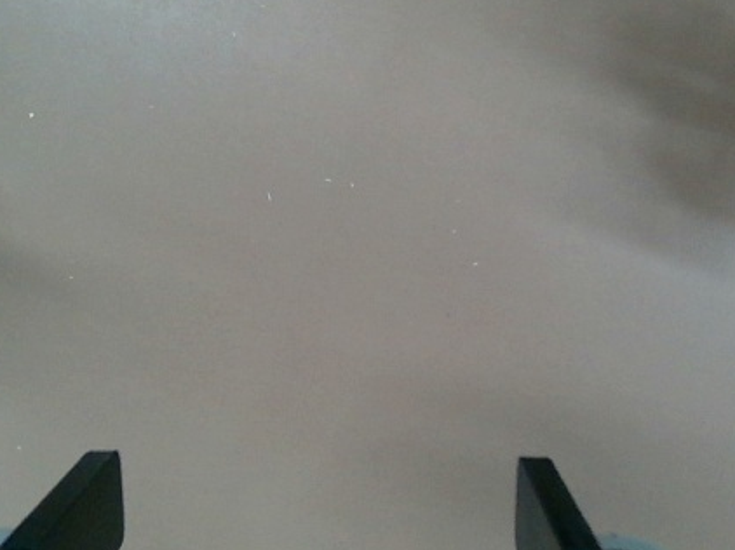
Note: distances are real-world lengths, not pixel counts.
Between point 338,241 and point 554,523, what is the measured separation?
19.38 inches

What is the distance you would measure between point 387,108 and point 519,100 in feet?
0.384

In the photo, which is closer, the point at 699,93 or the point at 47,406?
the point at 699,93

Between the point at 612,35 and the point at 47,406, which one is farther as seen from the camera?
the point at 47,406

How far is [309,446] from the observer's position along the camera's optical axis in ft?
2.096

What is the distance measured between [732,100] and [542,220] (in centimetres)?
19.9

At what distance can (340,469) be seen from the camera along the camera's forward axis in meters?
0.643

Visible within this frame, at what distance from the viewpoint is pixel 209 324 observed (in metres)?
0.618

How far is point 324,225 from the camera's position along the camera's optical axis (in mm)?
603

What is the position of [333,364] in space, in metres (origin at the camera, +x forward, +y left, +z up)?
(0.626, 0.031, -0.081)

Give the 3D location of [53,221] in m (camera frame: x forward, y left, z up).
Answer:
(0.601, 0.282, 0.048)

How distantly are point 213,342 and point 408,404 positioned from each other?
7.40 inches

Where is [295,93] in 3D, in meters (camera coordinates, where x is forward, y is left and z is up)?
(0.582, 0.063, 0.160)

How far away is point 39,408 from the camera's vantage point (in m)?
0.631

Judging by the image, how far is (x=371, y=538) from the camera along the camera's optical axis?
655 millimetres

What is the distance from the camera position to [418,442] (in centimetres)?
63.9

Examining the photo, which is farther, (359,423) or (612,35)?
(359,423)

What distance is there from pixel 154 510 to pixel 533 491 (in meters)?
0.593

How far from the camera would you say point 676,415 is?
0.636 m

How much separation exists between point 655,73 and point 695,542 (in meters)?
0.444

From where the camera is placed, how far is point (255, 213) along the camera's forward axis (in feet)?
1.970
